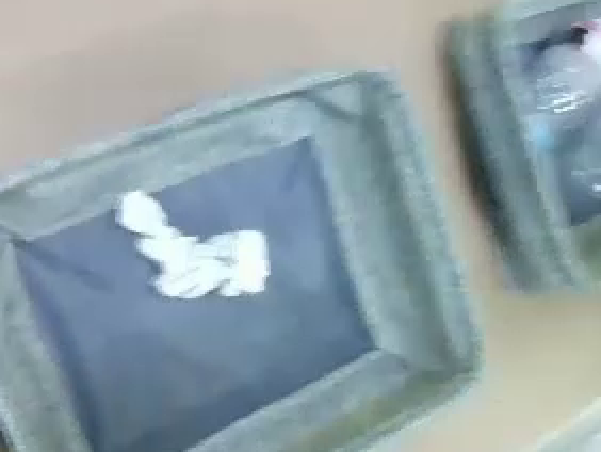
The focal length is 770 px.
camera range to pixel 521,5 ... 53 centimetres
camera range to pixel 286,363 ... 51 centimetres
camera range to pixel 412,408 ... 48 centimetres
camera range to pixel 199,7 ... 50 centimetres
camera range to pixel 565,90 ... 57 centimetres
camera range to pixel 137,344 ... 47 centimetres
